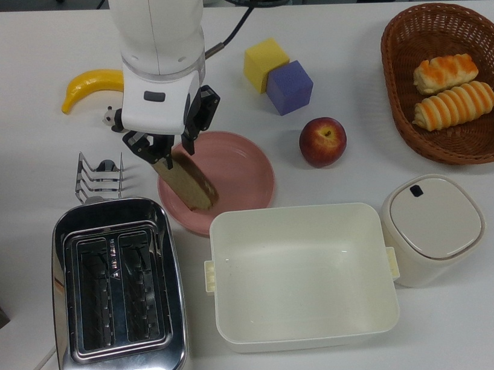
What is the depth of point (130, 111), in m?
0.544
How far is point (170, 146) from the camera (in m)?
0.693
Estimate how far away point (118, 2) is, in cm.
46.8
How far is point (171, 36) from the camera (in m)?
0.494
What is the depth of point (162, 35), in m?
0.490
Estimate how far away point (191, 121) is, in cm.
67.8
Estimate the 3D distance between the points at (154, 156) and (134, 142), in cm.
4.7
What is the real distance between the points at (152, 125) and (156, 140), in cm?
16.7
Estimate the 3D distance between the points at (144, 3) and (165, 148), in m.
0.257
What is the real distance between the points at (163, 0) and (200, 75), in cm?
12.7
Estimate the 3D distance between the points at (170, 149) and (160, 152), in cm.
1.3
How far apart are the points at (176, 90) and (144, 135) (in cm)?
12.7
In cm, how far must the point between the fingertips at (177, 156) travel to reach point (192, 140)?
4.2
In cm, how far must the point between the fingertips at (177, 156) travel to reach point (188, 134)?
4.7
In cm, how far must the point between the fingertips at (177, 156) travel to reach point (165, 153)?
5.5
